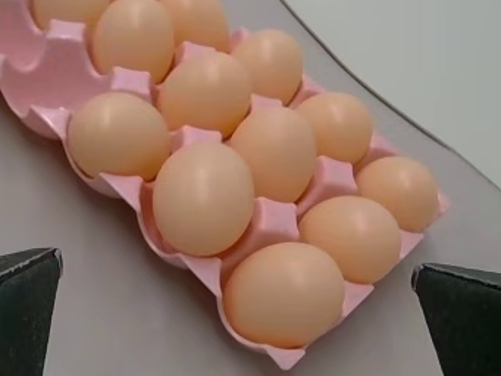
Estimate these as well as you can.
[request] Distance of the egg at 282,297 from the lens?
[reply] 8.2 in
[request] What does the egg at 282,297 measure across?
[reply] 1.7 in
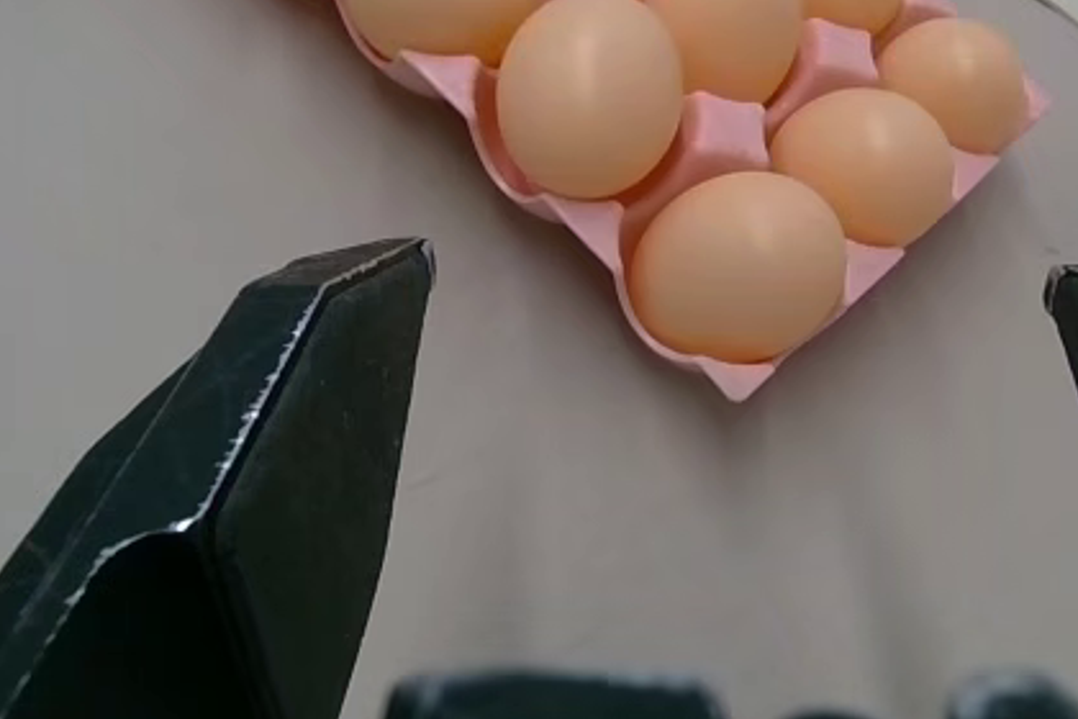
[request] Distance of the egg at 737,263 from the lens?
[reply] 7.9 in
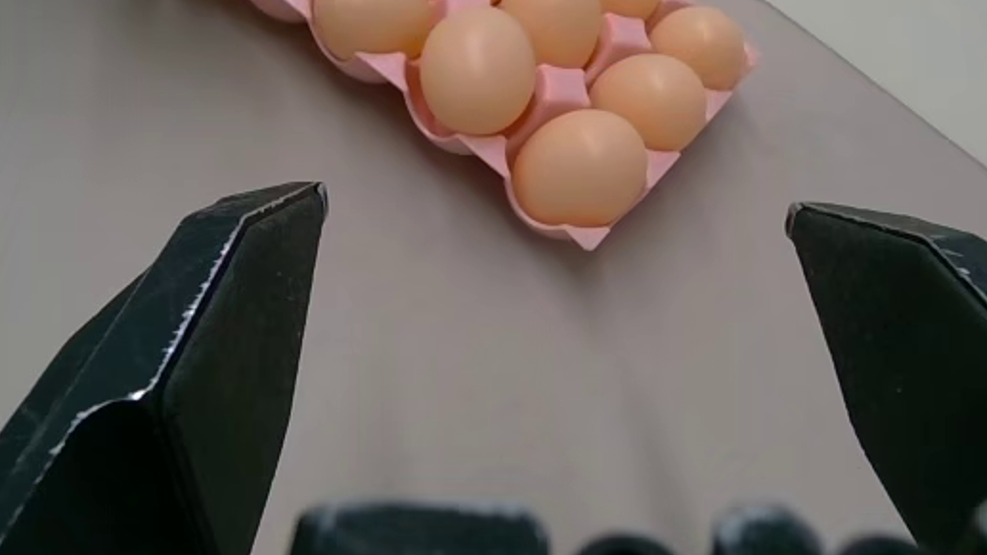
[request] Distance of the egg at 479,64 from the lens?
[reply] 9.6 in
